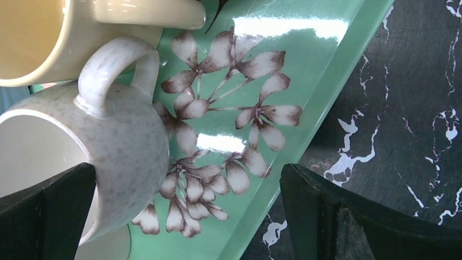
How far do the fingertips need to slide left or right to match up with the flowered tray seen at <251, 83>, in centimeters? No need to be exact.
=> Should be 4 centimeters to the right.
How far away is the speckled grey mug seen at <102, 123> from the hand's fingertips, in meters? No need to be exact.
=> Looks like 0.05 meters.
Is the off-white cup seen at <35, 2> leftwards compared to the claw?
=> yes
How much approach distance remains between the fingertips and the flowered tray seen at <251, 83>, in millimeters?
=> Roughly 75 millimeters ahead of the tips.
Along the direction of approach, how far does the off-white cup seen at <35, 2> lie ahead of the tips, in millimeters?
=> The off-white cup seen at <35, 2>: 108 millimeters.
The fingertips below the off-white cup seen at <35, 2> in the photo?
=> Yes.
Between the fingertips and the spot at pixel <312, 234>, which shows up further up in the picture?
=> In the picture, the fingertips appear further up.
